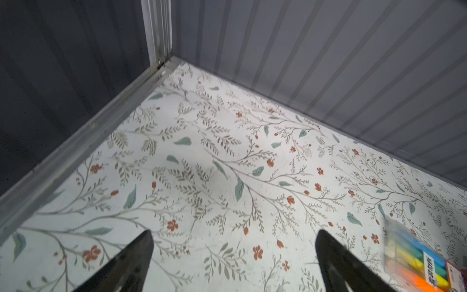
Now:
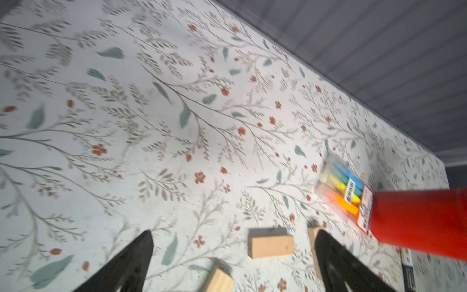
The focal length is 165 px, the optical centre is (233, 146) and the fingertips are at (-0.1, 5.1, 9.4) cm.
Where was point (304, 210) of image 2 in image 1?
out of view
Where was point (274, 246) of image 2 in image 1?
out of view
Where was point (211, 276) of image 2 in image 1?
out of view
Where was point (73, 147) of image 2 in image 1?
[153, 224]
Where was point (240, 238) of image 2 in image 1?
out of view
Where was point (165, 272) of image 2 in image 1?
out of view
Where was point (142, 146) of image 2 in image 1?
[206, 220]
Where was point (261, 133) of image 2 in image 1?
[310, 201]
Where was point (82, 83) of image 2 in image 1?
[163, 167]
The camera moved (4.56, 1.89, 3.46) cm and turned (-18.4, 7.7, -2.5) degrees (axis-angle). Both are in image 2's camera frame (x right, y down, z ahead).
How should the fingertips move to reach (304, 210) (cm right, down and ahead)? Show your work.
In image 1: out of view, so can't triangulate
Depth ≈ 30.1 cm
Right of the camera ≈ 12.9 cm
Down from the camera ≈ 11.0 cm
From the fingertips = (right, down, depth) − fingertips = (12.9, 11.0, 30.1) − (-0.1, 5.1, 9.4) = (13.0, 5.9, 20.7) cm
If I closed now, would that point be between the fingertips? no
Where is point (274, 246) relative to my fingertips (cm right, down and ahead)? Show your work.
In image 1: out of view, so can't triangulate
Depth ≈ 24.7 cm
Right of the camera ≈ 6.1 cm
Down from the camera ≈ 14.1 cm
From the fingertips = (right, down, depth) − fingertips = (6.1, 14.1, 24.7) − (-0.1, 5.1, 9.4) = (6.2, 9.0, 15.3) cm
If I closed now, would that point be between the fingertips? no
